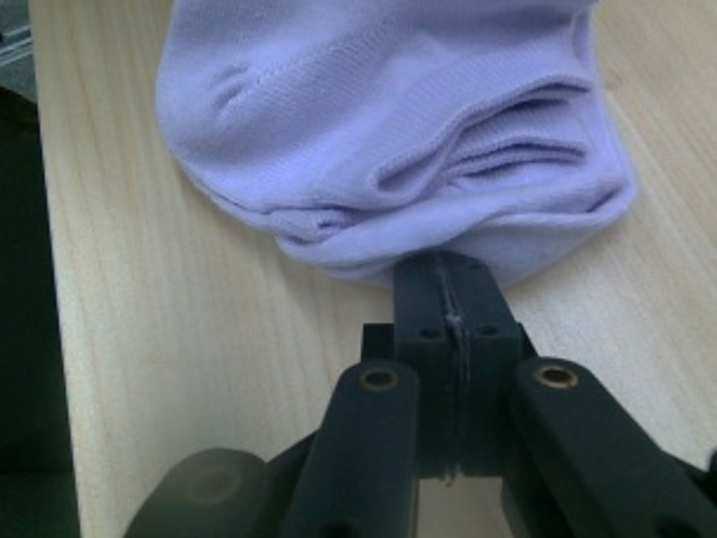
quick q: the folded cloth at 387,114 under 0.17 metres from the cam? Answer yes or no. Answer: yes
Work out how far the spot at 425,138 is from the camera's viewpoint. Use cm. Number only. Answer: 9.4
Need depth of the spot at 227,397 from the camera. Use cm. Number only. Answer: 11.7
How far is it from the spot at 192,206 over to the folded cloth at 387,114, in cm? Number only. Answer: 6.0
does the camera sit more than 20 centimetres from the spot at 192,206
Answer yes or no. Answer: no
